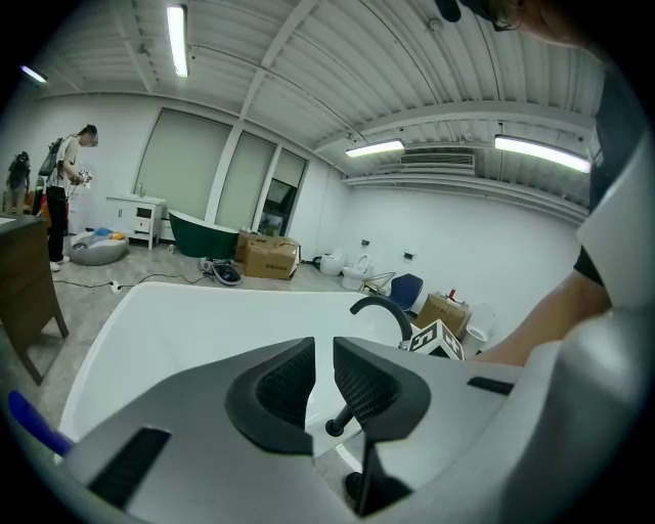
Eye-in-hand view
The actual distance between the spot at 437,301 and the spot at 456,223 is close to 5.1 feet.
The camera depth at the spot at 460,270 is 7.0 feet.
Between the spot at 216,141 and the spot at 460,270, the distance is 16.5 feet.
